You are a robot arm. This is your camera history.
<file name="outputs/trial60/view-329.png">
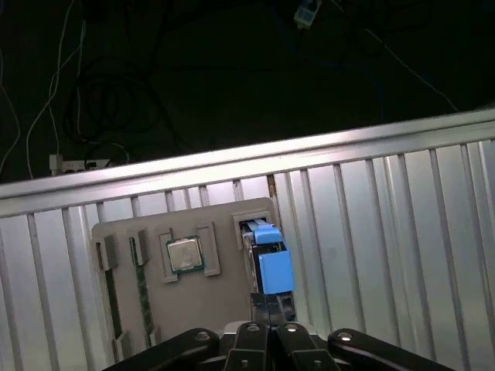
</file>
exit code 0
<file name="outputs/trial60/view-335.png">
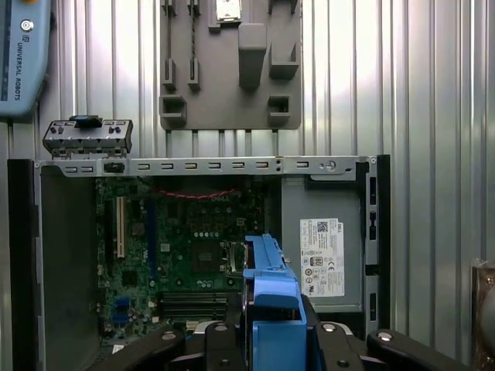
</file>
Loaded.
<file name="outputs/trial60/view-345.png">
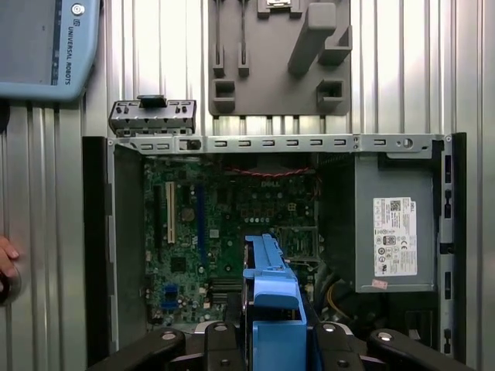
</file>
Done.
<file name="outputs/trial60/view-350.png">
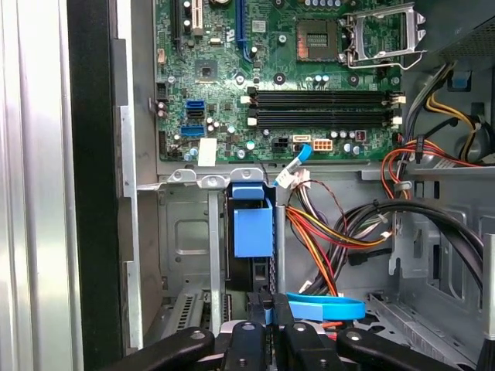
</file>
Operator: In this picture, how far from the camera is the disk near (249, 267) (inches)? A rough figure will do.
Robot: The disk near (249, 267) is at a depth of 7 inches.
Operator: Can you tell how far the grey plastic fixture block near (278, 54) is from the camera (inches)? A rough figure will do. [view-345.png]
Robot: The camera's distance to the grey plastic fixture block near (278, 54) comes out to 18 inches.
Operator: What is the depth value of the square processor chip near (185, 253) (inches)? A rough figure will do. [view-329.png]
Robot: Looking through the camera, the square processor chip near (185, 253) is about 13 inches away.
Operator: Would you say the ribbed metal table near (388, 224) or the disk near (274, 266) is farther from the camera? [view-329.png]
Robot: Between the ribbed metal table near (388, 224) and the disk near (274, 266), the object deeper in the scene is the ribbed metal table.
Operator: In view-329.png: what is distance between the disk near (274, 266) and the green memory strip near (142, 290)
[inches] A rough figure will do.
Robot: In the real scene, the disk near (274, 266) and the green memory strip near (142, 290) are separated by 8 inches, point to point.
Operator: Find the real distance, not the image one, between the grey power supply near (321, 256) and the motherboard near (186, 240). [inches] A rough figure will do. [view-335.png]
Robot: Going straight from the grey power supply near (321, 256) to the motherboard near (186, 240) covers 8 inches.
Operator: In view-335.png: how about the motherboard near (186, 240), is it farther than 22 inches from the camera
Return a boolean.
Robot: False
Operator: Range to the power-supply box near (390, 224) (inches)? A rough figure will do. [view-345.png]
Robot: From where the picture was taken, the power-supply box near (390, 224) is about 12 inches away.
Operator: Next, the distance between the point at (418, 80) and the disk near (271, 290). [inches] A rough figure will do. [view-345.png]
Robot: A string stretched from the point at (418, 80) to the disk near (271, 290) would measure 18 inches.
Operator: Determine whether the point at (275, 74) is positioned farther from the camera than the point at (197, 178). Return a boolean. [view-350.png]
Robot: True
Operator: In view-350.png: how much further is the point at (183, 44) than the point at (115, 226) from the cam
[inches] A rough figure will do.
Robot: Compared with the point at (115, 226), the point at (183, 44) is farther from the lens by 6 inches.
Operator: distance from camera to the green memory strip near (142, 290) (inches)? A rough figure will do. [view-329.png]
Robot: From the lens, the green memory strip near (142, 290) is about 13 inches away.
